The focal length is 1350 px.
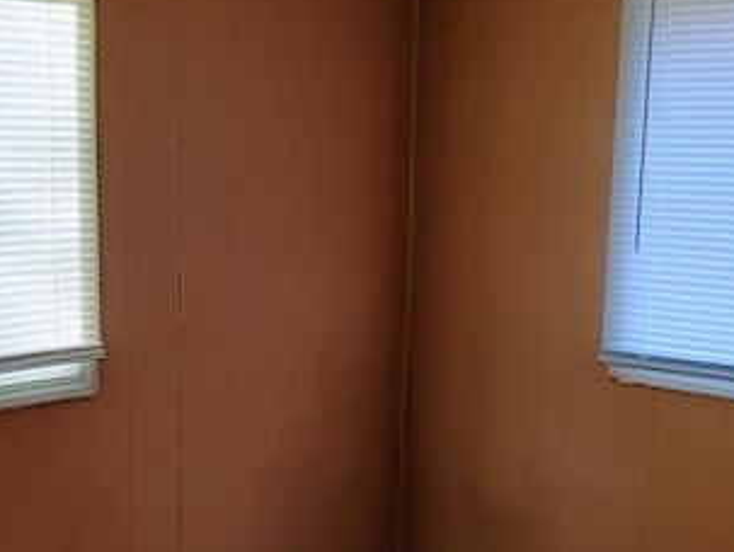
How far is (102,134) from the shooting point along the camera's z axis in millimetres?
3167

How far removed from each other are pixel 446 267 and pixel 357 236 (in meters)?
0.29

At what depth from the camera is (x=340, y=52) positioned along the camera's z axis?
3.80m

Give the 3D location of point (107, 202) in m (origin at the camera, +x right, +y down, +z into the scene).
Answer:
(-0.61, -0.17, 3.19)

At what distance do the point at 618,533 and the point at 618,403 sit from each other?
362 mm

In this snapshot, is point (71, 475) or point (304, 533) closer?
point (71, 475)

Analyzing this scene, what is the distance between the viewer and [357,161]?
12.8 feet

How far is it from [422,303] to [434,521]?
0.67 metres

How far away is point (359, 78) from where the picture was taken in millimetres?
3867

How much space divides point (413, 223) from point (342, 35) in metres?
0.61

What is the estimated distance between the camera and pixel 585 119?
3.65m

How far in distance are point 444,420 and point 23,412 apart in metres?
1.43

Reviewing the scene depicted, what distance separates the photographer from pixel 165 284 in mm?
3353

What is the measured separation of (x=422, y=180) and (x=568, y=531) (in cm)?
111

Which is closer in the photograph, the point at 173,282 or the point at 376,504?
the point at 173,282

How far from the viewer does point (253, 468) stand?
3.66m

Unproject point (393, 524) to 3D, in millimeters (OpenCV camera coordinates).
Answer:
(83, 774, 4171)

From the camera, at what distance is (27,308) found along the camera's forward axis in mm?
3036

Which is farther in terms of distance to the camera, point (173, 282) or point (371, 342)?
point (371, 342)

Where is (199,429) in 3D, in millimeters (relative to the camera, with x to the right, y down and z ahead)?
(-435, 400, 3489)

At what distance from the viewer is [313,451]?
3.85 metres
